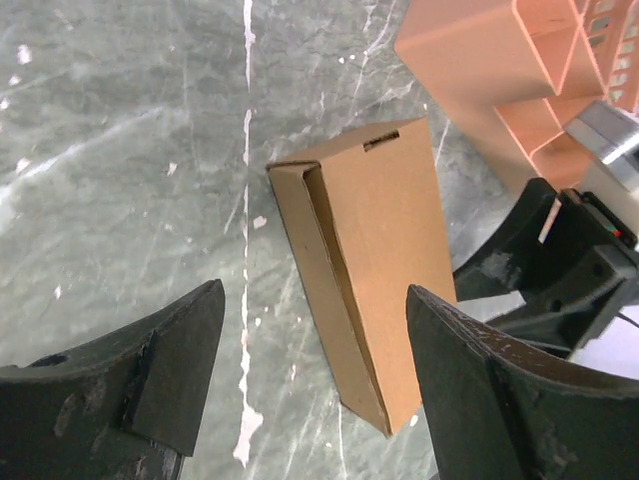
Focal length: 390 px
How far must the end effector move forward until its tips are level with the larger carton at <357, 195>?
0.070 m.
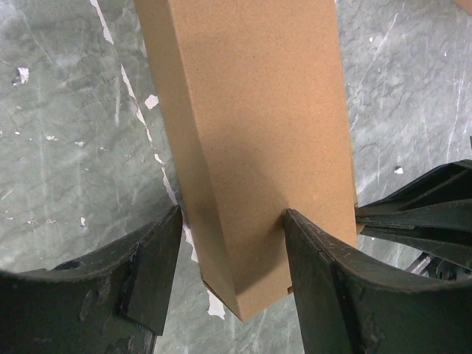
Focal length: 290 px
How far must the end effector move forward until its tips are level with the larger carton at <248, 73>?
0.037 m.
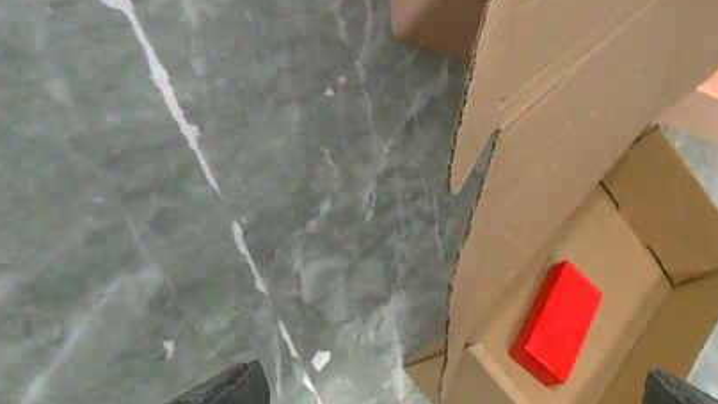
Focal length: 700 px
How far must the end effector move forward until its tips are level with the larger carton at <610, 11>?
0.131 m.
